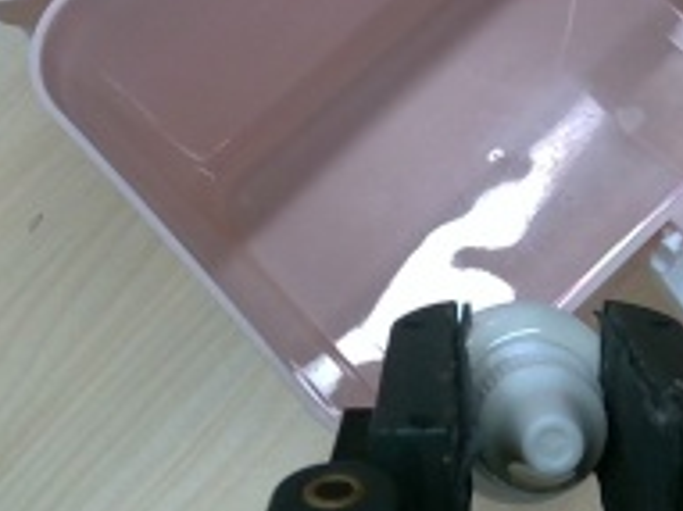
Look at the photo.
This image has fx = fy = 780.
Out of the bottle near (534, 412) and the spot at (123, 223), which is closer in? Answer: bottle near (534, 412)
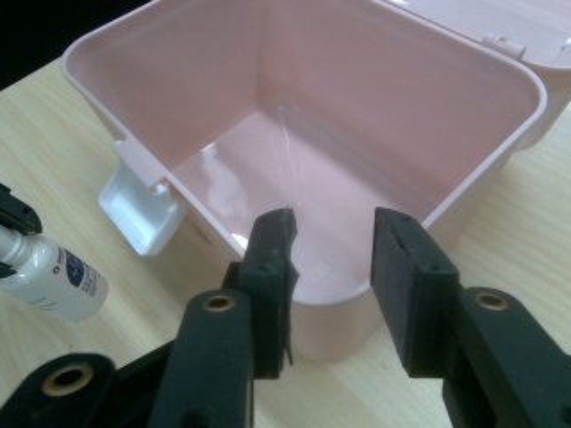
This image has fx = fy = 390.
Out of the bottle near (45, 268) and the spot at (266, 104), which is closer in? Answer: bottle near (45, 268)
